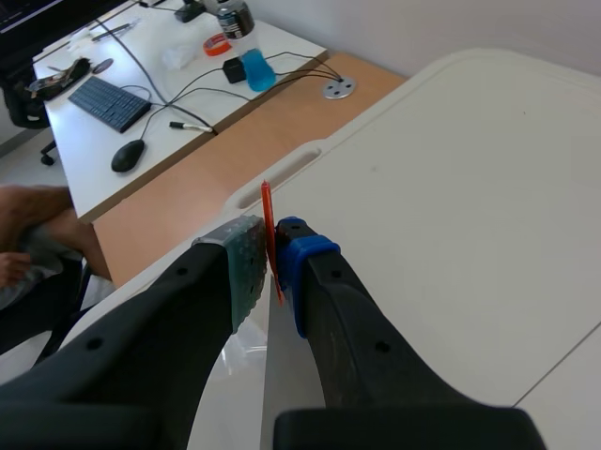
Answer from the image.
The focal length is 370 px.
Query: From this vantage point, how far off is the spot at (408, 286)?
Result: 266 mm
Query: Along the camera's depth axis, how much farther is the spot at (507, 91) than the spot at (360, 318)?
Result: 274 mm
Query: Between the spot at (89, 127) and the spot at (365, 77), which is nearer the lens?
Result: the spot at (365, 77)
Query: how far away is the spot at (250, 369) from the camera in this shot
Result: 263 mm
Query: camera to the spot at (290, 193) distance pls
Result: 352 mm
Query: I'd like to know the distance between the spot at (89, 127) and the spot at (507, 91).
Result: 1060 mm
